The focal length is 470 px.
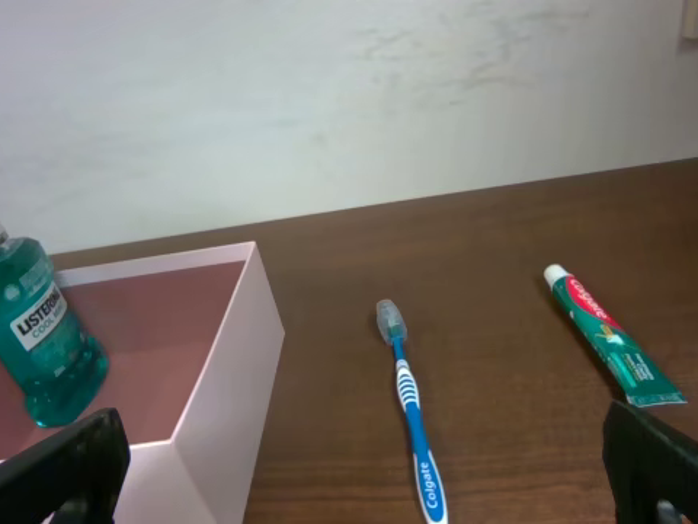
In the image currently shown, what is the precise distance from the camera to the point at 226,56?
54.0 centimetres

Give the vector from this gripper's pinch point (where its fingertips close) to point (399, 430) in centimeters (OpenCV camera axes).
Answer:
(3.2, 7.3, 20.7)

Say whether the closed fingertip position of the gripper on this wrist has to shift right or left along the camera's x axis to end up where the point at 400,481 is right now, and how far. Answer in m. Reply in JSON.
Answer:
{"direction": "right", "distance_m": 0.029}

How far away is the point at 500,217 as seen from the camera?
0.530m

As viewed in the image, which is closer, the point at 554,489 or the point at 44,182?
the point at 554,489

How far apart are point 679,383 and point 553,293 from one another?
0.119 meters

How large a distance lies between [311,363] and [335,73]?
343 millimetres

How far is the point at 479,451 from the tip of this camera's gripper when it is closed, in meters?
0.212

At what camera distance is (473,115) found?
22.05 inches

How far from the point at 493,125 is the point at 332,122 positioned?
0.195 m

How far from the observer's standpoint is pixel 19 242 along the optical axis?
0.329 metres

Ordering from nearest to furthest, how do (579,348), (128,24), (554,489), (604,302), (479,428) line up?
(554,489)
(479,428)
(579,348)
(604,302)
(128,24)

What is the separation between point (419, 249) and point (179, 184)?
33.5cm

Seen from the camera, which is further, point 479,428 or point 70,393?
point 70,393

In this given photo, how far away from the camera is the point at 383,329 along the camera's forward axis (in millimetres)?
377

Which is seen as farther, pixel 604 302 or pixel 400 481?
pixel 604 302

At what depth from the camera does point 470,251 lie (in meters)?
0.478

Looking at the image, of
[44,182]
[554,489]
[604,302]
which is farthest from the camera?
[44,182]

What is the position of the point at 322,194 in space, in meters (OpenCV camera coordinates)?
(-0.035, -0.089, 0.622)

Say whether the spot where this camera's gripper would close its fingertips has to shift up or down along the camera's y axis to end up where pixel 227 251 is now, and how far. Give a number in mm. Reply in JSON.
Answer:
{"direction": "up", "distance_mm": 43}

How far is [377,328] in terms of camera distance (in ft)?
1.303

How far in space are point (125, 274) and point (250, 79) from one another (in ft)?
0.951

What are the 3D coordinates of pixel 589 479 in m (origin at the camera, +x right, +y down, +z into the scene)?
(0.128, 0.116, 0.249)

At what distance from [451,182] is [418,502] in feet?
1.411

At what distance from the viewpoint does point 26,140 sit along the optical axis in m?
0.603

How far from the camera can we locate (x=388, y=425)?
30.6 centimetres

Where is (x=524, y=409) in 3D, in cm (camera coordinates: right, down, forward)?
(11.1, 9.3, 29.7)
